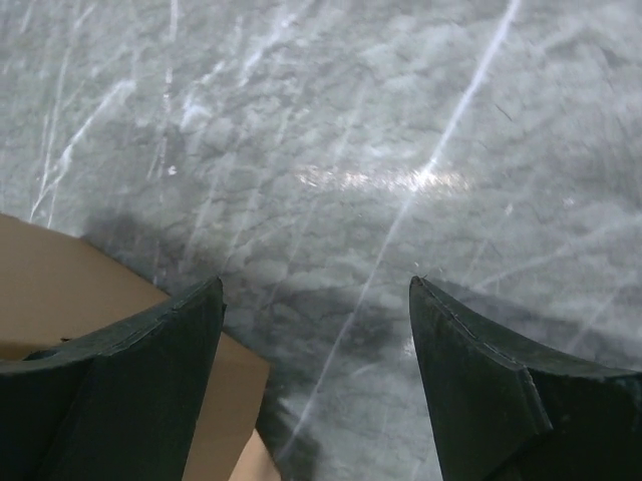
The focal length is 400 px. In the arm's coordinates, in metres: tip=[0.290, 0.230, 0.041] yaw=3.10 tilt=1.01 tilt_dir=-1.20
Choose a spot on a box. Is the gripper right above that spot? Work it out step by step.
Box: at (56, 280)
Where the gripper would land: (351, 281)
Error right in the image ~ -0.104 m
Error up in the image ~ 0.001 m
Image right, in the arm's axes = (cos(yaw), sin(yaw)) = (cos(3.10), sin(3.10)) = (-0.999, 0.042)
Image up, in the arm's axes = (-sin(yaw), cos(yaw)) = (-0.042, -0.999)
Move = error right * image right + error up * image up = -0.104 * (-0.999, 0.042) + 0.001 * (-0.042, -0.999) = (0.104, -0.005) m
Goal = tip + move = (0.290, 0.230) + (0.104, -0.005) = (0.394, 0.225) m
Length of the move = sqrt(0.104**2 + (-0.005)**2) = 0.104 m
Lined up (within 0.02 m)? 0.104 >= 0.02, so no
